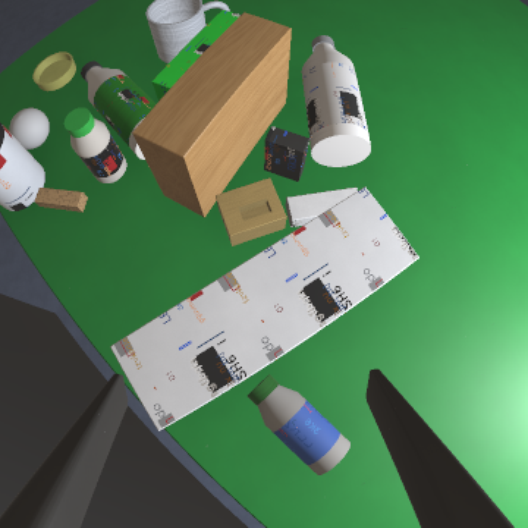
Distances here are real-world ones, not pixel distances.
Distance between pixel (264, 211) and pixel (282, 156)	6.2 cm
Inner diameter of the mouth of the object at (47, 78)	6.4 cm
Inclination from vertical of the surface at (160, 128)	90 deg
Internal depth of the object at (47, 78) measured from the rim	1.4 cm
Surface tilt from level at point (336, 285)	0 deg
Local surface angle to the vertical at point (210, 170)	0 deg
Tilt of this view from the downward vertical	16 deg
